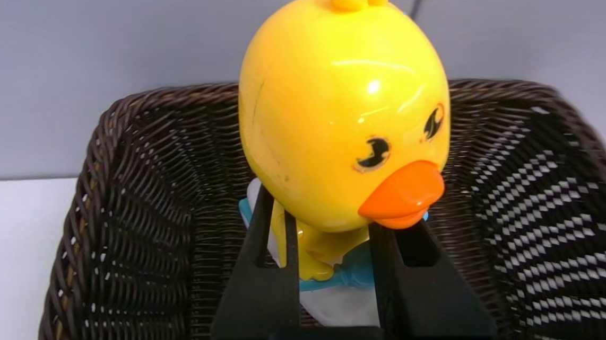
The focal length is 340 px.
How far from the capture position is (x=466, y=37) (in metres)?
0.21

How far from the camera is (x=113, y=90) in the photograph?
225 millimetres

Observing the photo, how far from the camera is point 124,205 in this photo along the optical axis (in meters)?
0.19

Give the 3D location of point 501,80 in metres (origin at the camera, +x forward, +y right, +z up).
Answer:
(0.233, 0.135, 0.061)

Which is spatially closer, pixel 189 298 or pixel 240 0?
pixel 240 0

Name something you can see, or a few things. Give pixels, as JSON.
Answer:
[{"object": "toy duck", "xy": [341, 114]}]

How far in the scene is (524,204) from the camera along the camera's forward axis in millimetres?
243

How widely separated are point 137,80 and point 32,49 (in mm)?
55

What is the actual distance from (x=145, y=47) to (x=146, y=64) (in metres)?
0.01

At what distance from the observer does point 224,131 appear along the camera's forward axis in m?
0.23

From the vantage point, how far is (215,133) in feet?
0.77

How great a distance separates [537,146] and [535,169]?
0.02m

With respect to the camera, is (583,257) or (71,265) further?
(583,257)

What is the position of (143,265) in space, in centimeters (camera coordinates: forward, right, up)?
(19.8, -9.4, -5.6)

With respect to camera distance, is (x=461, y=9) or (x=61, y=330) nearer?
(x=61, y=330)

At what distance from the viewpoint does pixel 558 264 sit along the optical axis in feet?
0.71

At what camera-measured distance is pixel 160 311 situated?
205mm

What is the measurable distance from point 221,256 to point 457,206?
0.648 ft
